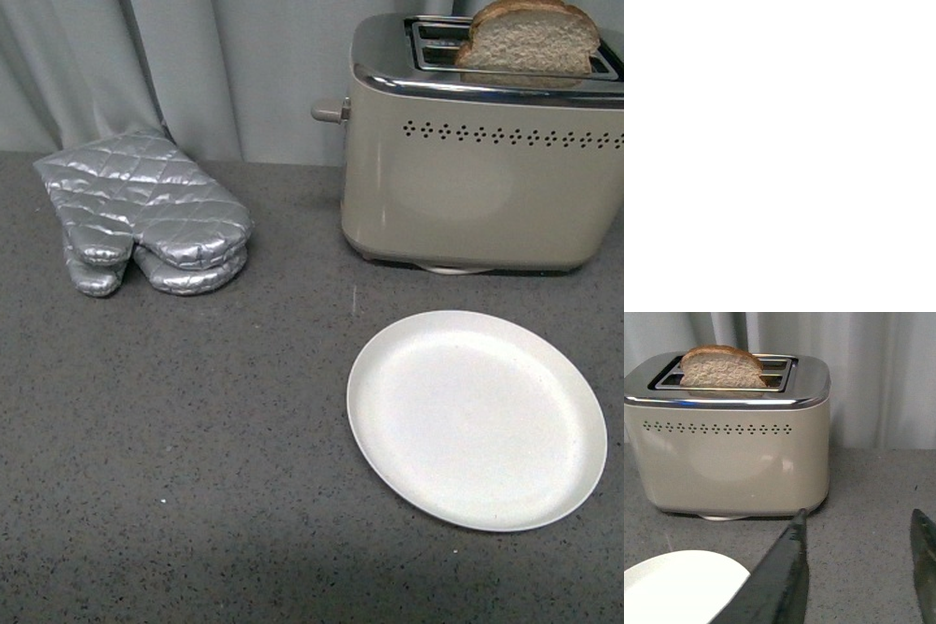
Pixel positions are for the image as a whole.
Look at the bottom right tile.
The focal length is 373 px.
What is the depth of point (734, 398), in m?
0.40
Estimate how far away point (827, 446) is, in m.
0.47
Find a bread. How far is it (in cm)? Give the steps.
Pixel: (721, 368)
Endpoints: (680, 366), (762, 366)
Span in the image = 762 − 680 = 82 px
True span ≈ 9.3 cm
Depth = focal length × true span ÷ span in the image = 373 × 9.3 ÷ 82 = 42.3 cm
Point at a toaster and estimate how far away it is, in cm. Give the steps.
Pixel: (729, 445)
Endpoints: (629, 433), (829, 439)
Span in the image = √((829 − 629)² + (439 − 433)²) = 200 px
True span ≈ 23.5 cm
Depth = focal length × true span ÷ span in the image = 373 × 23.5 ÷ 200 = 43.8 cm
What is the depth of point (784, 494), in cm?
46.7
